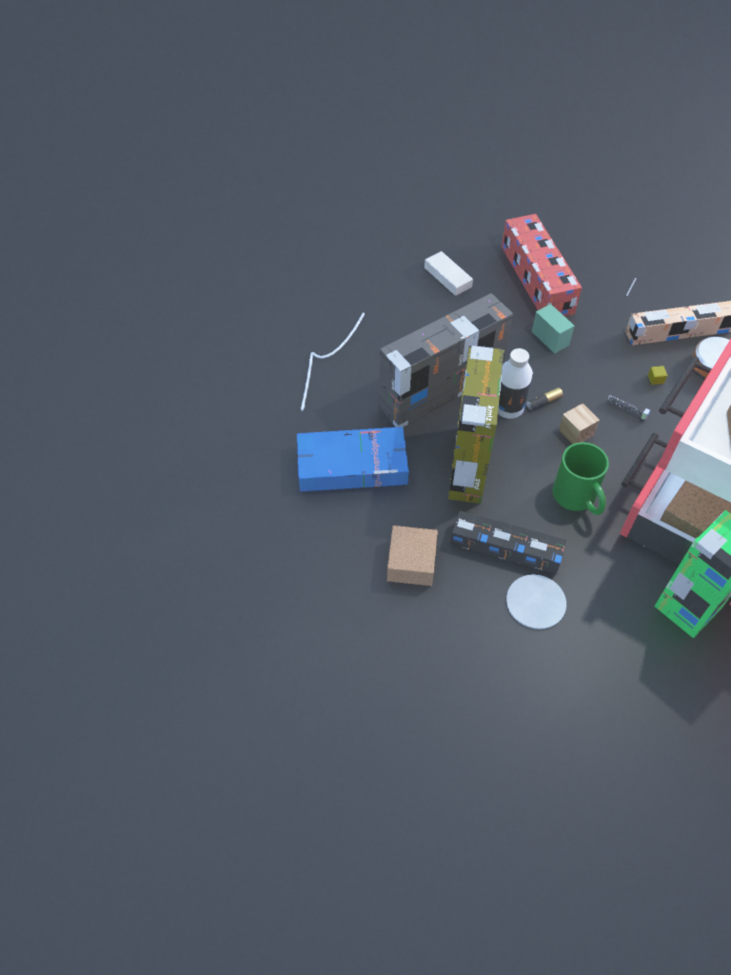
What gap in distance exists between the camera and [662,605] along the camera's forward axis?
4.290 feet

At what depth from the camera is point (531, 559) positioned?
1.347 m

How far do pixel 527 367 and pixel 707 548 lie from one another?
17.60 inches

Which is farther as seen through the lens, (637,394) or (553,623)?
(637,394)

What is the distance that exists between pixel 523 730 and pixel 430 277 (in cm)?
91.7

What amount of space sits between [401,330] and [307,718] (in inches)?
30.08

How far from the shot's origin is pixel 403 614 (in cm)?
132.1

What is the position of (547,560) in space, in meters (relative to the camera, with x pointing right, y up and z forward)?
(0.278, -0.111, 1.335)

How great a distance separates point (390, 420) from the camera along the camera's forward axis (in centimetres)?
152.6

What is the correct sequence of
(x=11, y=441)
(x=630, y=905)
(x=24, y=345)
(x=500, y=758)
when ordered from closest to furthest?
(x=630, y=905) < (x=500, y=758) < (x=11, y=441) < (x=24, y=345)

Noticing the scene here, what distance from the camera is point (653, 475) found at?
1.350 meters

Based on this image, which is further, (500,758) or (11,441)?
(11,441)

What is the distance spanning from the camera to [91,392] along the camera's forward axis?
1566 millimetres

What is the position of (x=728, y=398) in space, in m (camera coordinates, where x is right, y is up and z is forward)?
(0.538, 0.132, 1.294)

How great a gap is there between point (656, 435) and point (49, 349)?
1.095 meters

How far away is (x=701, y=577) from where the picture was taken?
1.198 metres

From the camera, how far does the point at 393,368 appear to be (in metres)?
1.412
